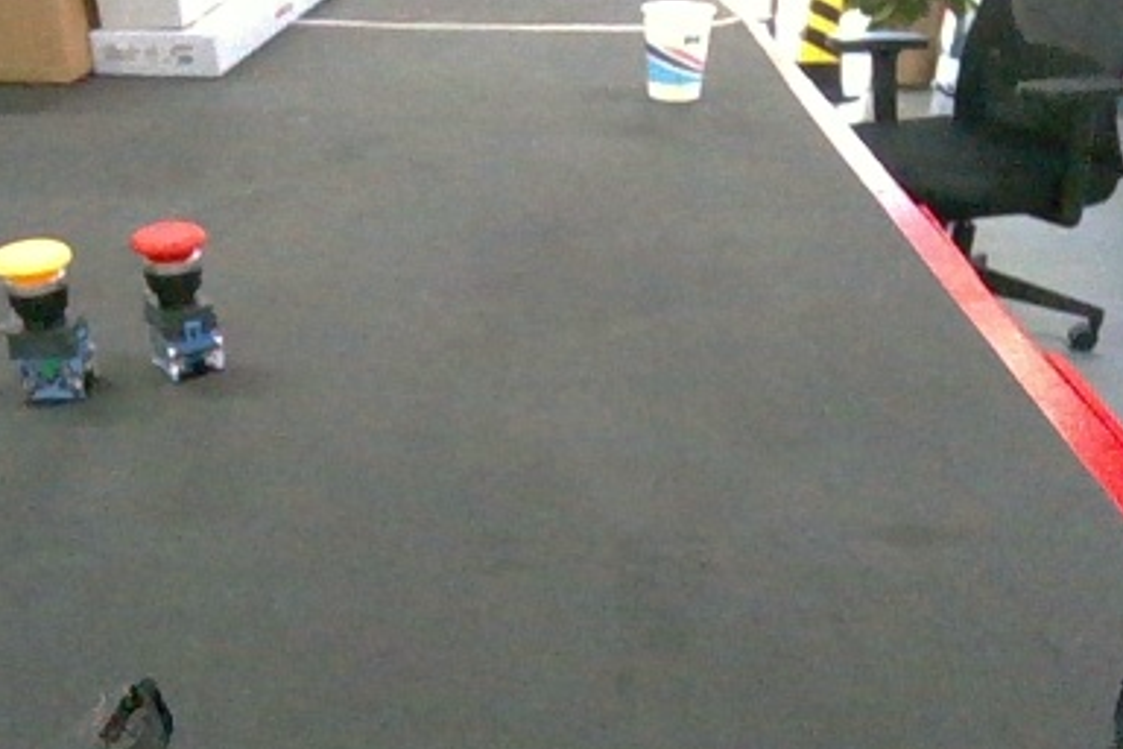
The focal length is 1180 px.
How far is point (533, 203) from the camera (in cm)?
92.2
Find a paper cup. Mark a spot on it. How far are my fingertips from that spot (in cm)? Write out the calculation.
Where the fingertips would meet: pixel (629, 732), depth ≈ 10.1 cm
Paper cup: pixel (677, 48), depth ≈ 115.7 cm
Forward = object depth - fingertip depth = 115.7 - 10.1 = 105.6 cm
Right of the fingertips ≈ 14.1 cm
Down from the fingertips ≈ -43.5 cm
Straight-line distance = sqrt(forward^2 + right^2 + down^2) = sqrt(105.6^2 + 14.1^2 + (-43.5)^2) = 115.1 cm
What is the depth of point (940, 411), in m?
0.63
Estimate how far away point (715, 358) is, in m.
0.69
